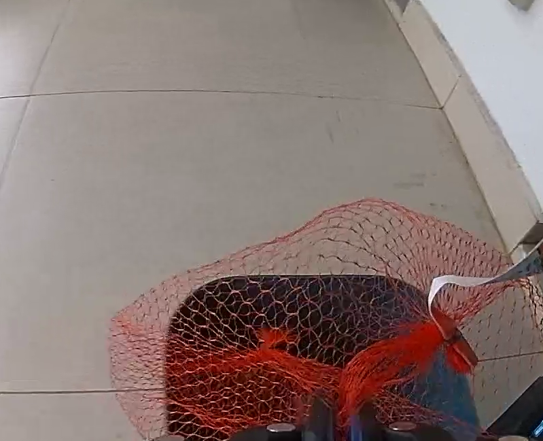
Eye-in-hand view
Let me know the depth of the surface at (390, 177).
Answer:
approximately 34.7 in
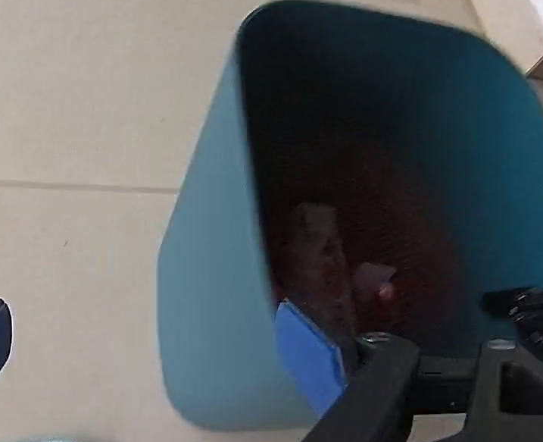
Let me know the depth of the surface at (415, 80).
Answer:
approximately 14.5 in
